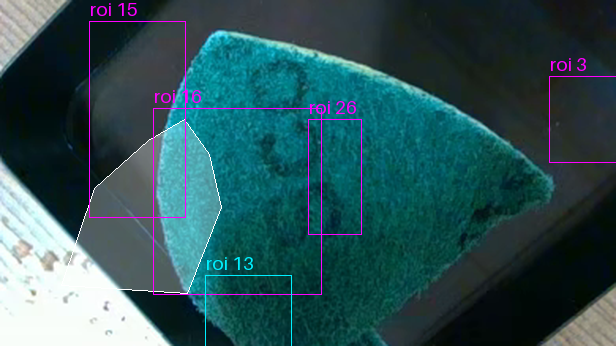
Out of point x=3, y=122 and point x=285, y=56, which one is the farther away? point x=3, y=122
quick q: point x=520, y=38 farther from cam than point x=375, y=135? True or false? true
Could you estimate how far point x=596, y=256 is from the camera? 18.1 centimetres
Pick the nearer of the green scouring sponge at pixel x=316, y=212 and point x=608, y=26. the green scouring sponge at pixel x=316, y=212
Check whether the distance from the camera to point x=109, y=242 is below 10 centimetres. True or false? false
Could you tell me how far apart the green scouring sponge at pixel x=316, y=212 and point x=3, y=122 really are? 14.5 centimetres
